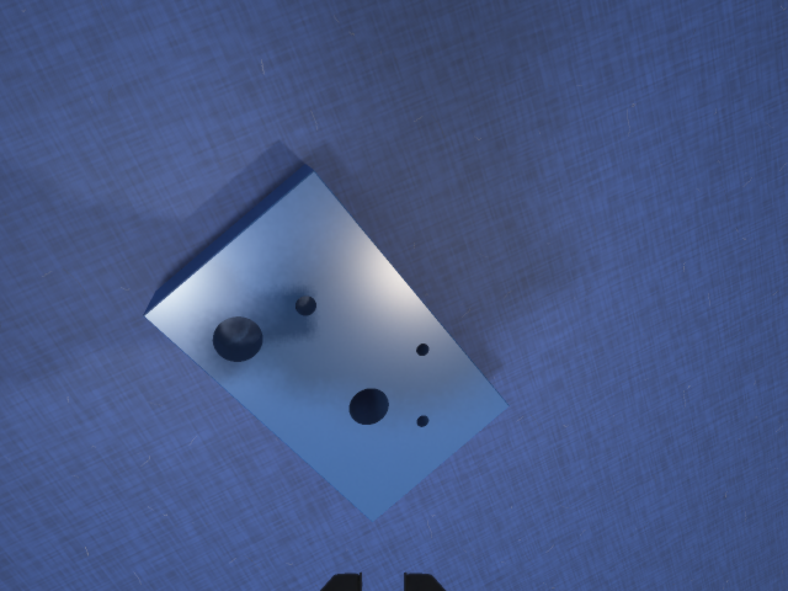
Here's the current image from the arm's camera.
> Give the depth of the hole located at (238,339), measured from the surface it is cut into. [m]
~0.013 m.
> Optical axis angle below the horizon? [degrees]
~68 deg.
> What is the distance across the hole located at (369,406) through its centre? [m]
~0.018 m.
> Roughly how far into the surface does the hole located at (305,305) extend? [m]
~0.007 m.
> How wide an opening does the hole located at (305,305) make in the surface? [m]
~0.009 m.
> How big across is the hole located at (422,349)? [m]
~0.006 m.
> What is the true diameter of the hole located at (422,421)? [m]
~0.006 m.
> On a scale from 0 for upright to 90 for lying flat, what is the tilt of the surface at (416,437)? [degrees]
~90 deg.
